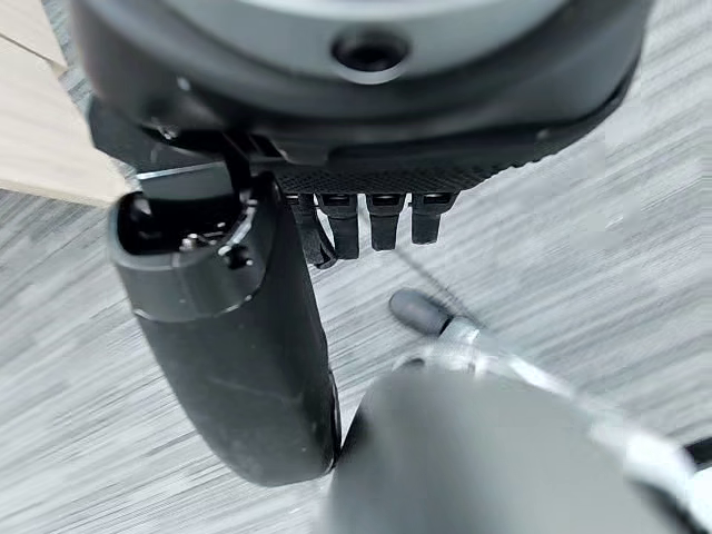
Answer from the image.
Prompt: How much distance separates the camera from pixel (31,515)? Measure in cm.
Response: approx. 84.4cm

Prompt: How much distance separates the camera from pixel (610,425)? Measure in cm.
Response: approx. 10.3cm

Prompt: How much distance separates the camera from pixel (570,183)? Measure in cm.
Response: approx. 55.8cm

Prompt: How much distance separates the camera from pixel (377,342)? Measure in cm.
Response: approx. 62.1cm

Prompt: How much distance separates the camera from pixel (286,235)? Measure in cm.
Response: approx. 6.5cm

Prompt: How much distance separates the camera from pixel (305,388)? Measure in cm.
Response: approx. 7.6cm

